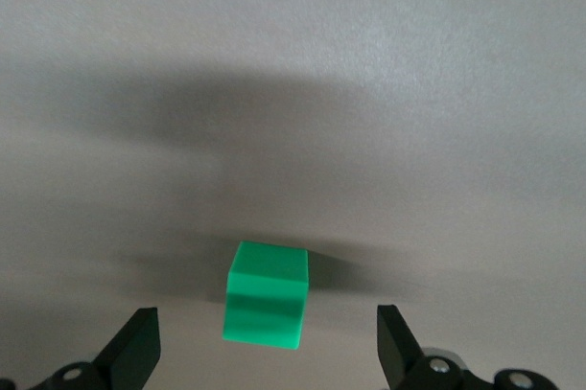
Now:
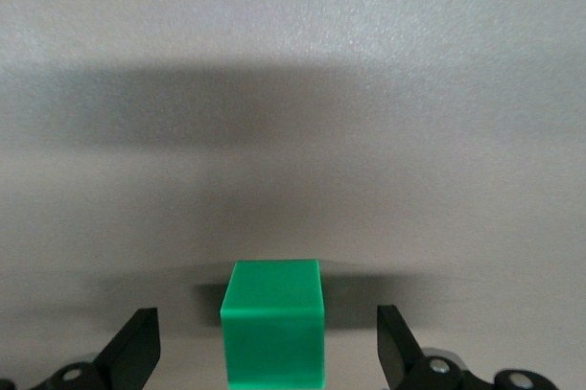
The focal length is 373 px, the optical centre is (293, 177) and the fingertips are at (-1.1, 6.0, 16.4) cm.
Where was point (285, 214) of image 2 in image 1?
[281, 199]
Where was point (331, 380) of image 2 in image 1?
[303, 341]
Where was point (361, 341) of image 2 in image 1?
[329, 308]
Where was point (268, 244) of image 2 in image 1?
[264, 222]
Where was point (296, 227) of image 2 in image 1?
[289, 211]
